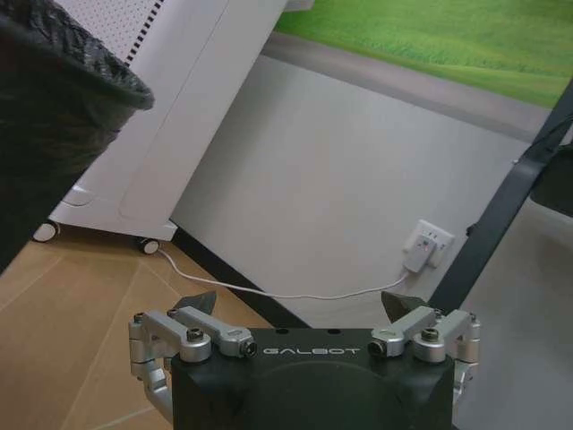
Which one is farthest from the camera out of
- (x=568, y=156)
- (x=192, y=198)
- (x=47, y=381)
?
(x=192, y=198)

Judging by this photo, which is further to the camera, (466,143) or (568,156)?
(466,143)

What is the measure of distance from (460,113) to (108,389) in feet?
2.94

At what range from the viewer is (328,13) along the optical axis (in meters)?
1.06

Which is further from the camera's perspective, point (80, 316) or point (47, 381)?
point (80, 316)

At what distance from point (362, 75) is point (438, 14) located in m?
0.24

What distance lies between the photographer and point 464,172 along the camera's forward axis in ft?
2.67

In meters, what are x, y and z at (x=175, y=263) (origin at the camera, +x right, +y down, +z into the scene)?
(-0.303, 0.131, 0.998)

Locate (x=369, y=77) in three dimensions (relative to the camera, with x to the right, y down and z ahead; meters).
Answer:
(0.242, -0.388, 0.961)

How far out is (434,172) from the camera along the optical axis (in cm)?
84.1

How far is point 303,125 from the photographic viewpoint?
1029 mm

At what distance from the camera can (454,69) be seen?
864 millimetres

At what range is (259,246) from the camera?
1.02m

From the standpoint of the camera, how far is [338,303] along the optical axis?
88.8 cm

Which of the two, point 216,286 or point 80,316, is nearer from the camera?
point 80,316

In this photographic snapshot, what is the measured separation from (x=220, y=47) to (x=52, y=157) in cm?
68.1

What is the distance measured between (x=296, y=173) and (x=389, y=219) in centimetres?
29.6

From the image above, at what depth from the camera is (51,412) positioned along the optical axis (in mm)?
375

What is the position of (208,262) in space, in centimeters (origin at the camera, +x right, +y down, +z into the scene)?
(-22.6, 13.6, 108.2)

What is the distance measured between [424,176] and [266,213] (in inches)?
17.41

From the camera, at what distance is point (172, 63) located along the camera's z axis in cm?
71.0

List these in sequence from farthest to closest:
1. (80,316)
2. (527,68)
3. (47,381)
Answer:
(527,68)
(80,316)
(47,381)

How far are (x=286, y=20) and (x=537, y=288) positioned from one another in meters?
1.02
